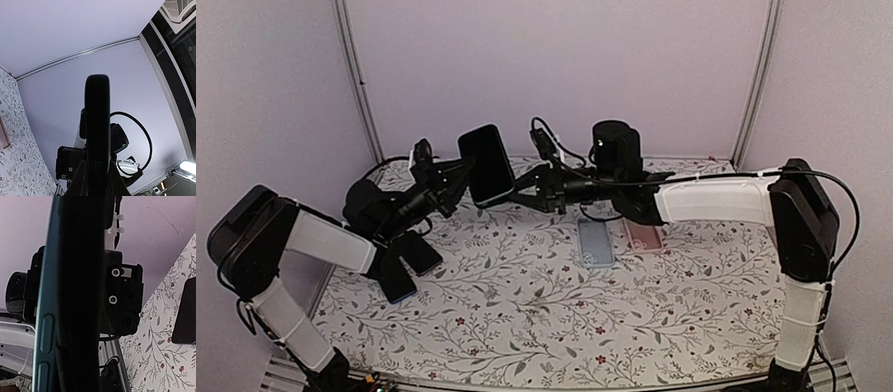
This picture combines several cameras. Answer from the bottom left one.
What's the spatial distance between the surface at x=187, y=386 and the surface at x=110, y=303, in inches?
10.6 inches

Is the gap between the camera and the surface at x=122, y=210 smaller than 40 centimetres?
nope

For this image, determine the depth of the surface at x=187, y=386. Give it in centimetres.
34.1 centimetres

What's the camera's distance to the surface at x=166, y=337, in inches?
18.1 inches

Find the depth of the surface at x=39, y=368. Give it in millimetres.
65 millimetres

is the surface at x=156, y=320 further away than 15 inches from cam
yep

